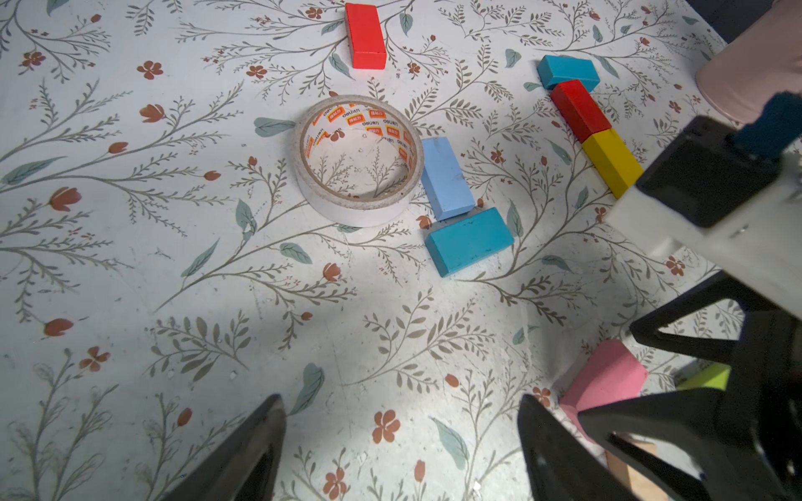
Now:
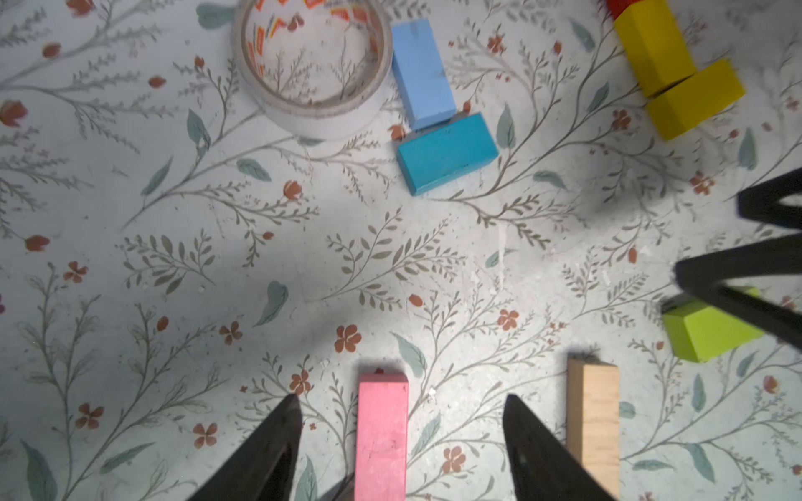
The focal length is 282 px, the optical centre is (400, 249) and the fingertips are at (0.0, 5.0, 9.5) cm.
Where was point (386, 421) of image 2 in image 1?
out of view
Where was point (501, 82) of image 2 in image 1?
[505, 184]
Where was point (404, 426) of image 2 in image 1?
out of view
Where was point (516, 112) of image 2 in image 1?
[520, 207]
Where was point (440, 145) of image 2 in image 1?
[465, 233]
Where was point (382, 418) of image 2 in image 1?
out of view
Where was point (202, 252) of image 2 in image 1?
[238, 334]
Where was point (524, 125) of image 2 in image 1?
[528, 218]
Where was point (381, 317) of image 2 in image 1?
[419, 400]
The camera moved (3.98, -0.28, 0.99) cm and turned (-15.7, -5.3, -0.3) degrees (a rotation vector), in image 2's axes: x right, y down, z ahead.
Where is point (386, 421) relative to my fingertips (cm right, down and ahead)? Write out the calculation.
In image 1: out of view, so can't triangulate
Depth ≈ 15.8 cm
Right of the camera ≈ -0.8 cm
Down from the camera ≈ 9.0 cm
From the fingertips = (right, down, depth) − fingertips = (-0.8, 9.0, 15.8) − (0.0, 5.0, 9.5) = (-0.8, 4.0, 6.3) cm
Would the fingertips close on that exact spot? no
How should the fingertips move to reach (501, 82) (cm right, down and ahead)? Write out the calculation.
In image 1: (505, 184)
Lens distortion: small
Corrected for the turn = (505, 184) rotated by (15.7, 5.3, 0.3) degrees = (551, 90)
Parallax in x = 551 − 501 = 50 px
Pixels from centre = 551 − 400 = 151 px
Depth = (focal length × move right − pixels from centre × move ahead) ÷ parallax = (282 × 3.98 − 151 × 0.99) ÷ 50 = (1122.36 − 149.49) ÷ 50 = 972.87 ÷ 50 = 19.5 cm
Right of the camera ≈ 7.0 cm
Down from the camera ≈ -10.9 cm
From the fingertips = (right, down, depth) − fingertips = (7.0, -10.9, 19.5) − (0.0, 5.0, 9.5) = (7.0, -15.9, 10.0) cm
Would the fingertips close on that exact spot? no
